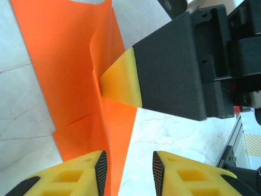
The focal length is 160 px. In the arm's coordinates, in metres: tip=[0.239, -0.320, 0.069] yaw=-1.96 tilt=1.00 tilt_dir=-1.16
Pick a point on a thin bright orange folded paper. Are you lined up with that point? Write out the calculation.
Thin bright orange folded paper: at (60, 53)
Where the gripper would land if it went straight down: (81, 151)
Error right in the image ~ -0.024 m
Error up in the image ~ 0.076 m
Image right, in the arm's axes = (cos(yaw), sin(yaw)) = (cos(-1.96), sin(-1.96)) = (-0.379, -0.925)
Image up, in the arm's axes = (-sin(yaw), cos(yaw)) = (0.925, -0.379)
Move = error right * image right + error up * image up = -0.024 * (-0.379, -0.925) + 0.076 * (0.925, -0.379) = (0.079, -0.007) m
Target = tip + move = (0.239, -0.320) + (0.079, -0.007) = (0.318, -0.327) m
Distance to move = sqrt(0.079**2 + (-0.007)**2) = 0.079 m
Lined up (within 0.02 m)? 0.079 >= 0.02, so no
